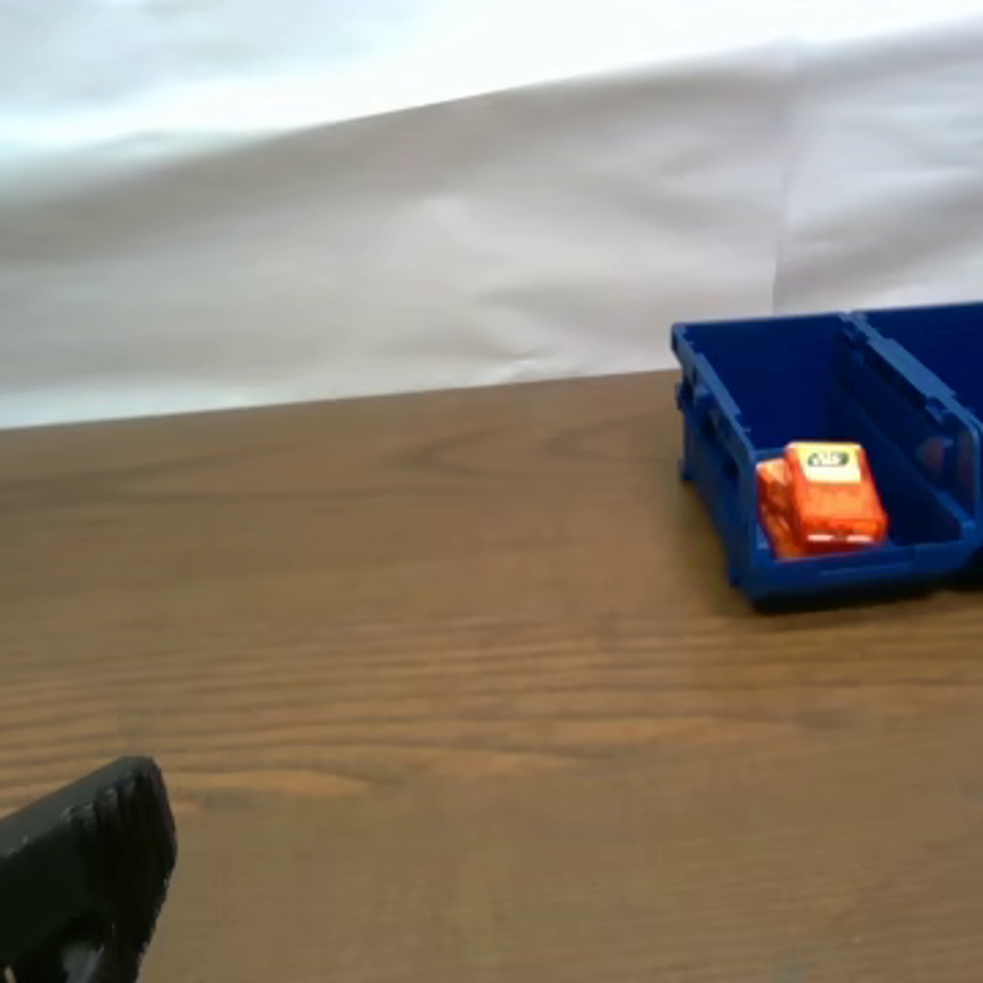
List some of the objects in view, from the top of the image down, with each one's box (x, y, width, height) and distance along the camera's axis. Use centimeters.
blue plastic bin: [672, 314, 306, 287], 49.7 cm
orange snack packet: [784, 442, 106, 110], 38.7 cm
orange snack packet: [756, 459, 50, 101], 41.6 cm

